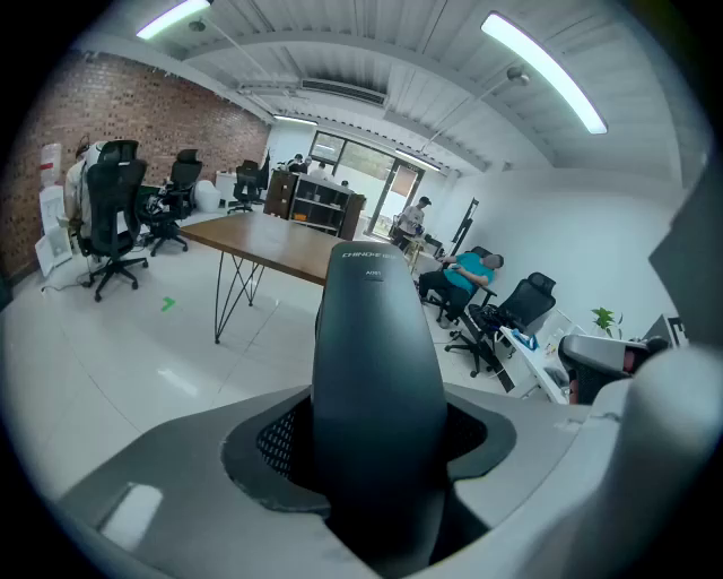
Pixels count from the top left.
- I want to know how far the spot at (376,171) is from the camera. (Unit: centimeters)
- 394.2 centimeters
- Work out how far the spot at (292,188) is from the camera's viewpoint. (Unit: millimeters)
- 1617 millimeters
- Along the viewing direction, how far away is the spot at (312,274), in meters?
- 0.501 meters
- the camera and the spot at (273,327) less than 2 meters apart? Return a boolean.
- true
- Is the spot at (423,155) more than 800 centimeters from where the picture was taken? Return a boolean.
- false
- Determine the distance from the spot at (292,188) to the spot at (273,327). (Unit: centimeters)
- 148.8 centimeters
